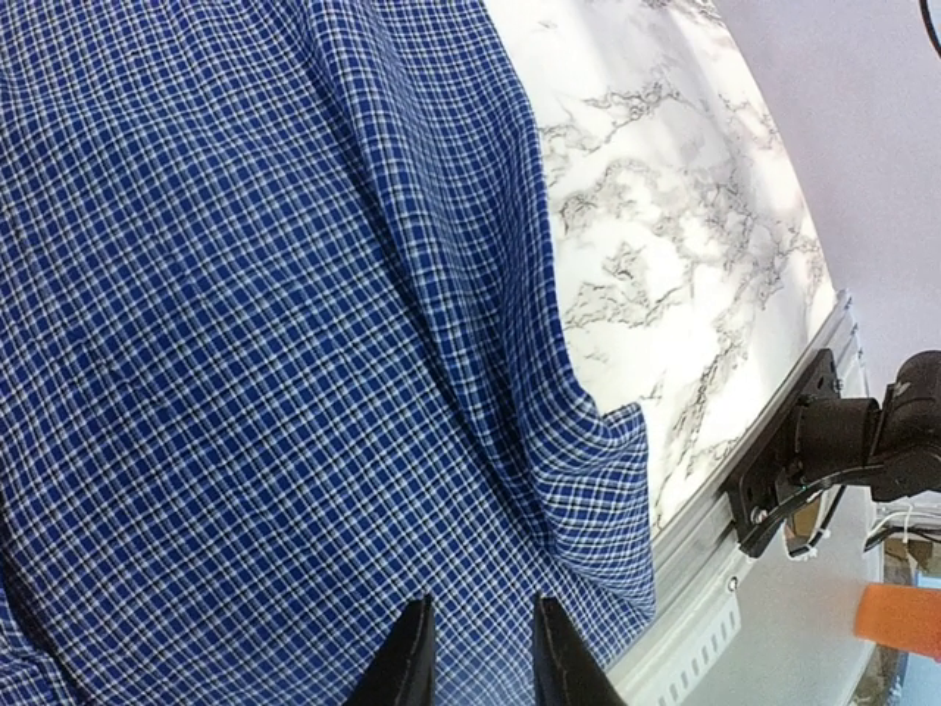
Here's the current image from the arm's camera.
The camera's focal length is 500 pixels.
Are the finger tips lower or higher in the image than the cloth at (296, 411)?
lower
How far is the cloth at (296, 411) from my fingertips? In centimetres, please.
around 8.9 cm
